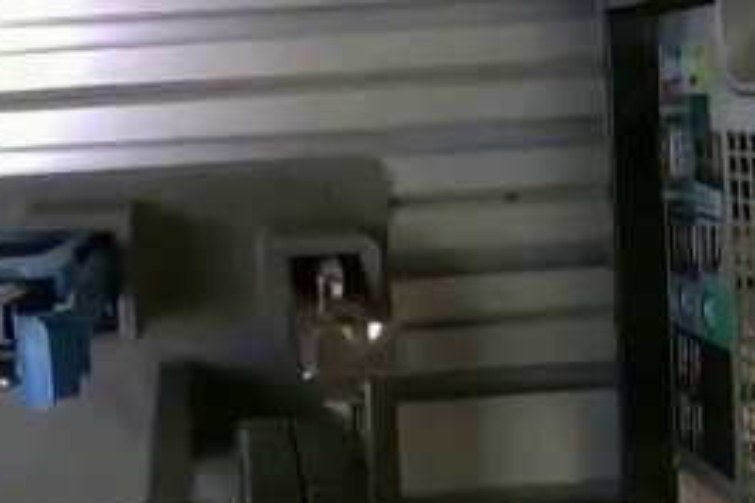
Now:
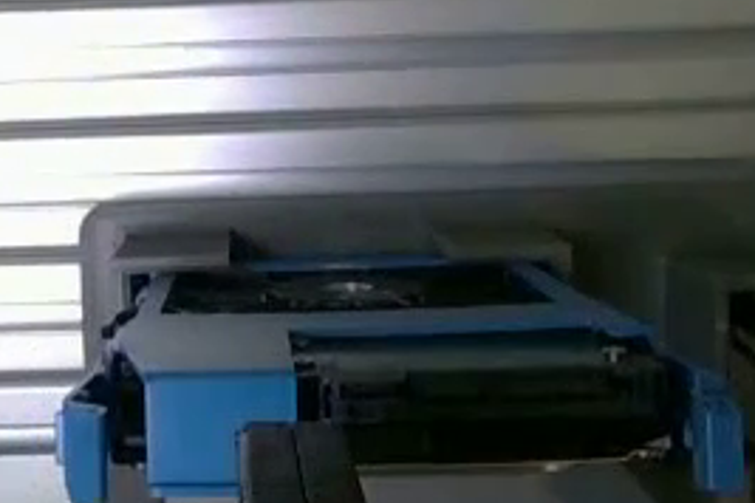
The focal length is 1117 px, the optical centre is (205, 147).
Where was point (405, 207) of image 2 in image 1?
[21, 191]
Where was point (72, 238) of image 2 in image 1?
out of view
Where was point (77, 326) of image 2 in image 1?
out of view
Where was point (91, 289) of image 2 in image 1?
out of view
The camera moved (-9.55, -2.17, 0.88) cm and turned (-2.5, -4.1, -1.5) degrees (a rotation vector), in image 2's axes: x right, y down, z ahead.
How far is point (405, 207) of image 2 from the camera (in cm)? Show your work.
Same point in image 1: (21, 191)
Lens distortion: small
Without the rotation = (21, 191) rotated by (2.5, 4.1, 1.5) degrees = (102, 138)
Disparity in x = 102 - 405 = -303 px
Pixels from centre = 102 - 205 = -103 px
Depth = (focal length * move right - pixels from centre * move ahead) / disparity = (1117 * (-9.55) - (-103) * 0.88) / (-303) = (-10667.35 - (-90.64)) / (-303) = -10576.71 / (-303) = 34.9 cm
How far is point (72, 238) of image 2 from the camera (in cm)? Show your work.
Same point in image 1: out of view, so can't triangulate
Estimated depth: about 35.4 cm
